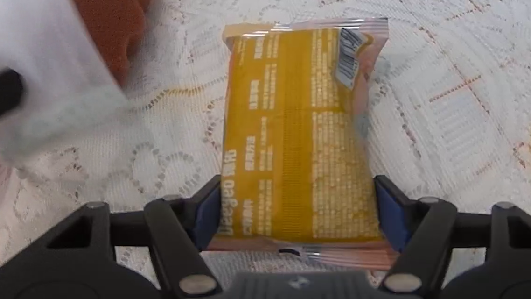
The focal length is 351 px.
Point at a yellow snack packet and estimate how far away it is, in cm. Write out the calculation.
Pixel: (302, 122)
Edges: (223, 134), (357, 134)
Apparent size = 357 − 223 = 134 px
Physical size ≈ 4.8 cm
Distance from the camera = focal length × physical size / apparent size = 351 × 4.8 / 134 = 12.6 cm
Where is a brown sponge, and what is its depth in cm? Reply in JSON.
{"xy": [112, 5], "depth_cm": 20.6}
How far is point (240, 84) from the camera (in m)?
0.133
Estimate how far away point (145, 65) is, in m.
0.223
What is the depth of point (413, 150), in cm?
17.0
